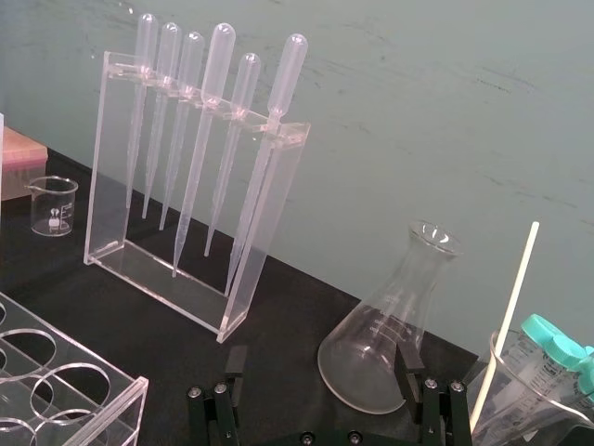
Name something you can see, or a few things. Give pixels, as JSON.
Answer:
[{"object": "thin pale stick", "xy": [506, 325]}, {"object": "beaker", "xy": [520, 404]}]

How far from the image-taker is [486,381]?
24.7cm

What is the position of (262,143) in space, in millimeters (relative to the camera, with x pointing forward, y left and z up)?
(261, 27, 61)

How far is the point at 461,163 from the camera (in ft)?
1.919

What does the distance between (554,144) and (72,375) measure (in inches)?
25.24

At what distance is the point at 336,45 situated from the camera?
60.1 cm

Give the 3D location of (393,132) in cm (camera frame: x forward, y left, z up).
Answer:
(60.9, -15.4, 16.1)

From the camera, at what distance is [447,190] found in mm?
605

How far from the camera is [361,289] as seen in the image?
71.1 centimetres

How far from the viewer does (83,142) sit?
0.843 metres

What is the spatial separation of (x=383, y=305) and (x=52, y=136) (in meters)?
0.931

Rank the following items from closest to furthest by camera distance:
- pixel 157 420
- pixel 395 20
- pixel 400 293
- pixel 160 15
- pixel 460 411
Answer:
pixel 460 411 < pixel 157 420 < pixel 400 293 < pixel 395 20 < pixel 160 15

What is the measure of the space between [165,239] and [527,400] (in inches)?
14.46

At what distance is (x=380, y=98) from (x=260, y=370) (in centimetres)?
47.7

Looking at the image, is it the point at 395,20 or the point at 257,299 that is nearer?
the point at 257,299

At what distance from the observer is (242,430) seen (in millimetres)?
249

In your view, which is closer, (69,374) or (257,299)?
(69,374)

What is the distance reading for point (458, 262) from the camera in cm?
63.3
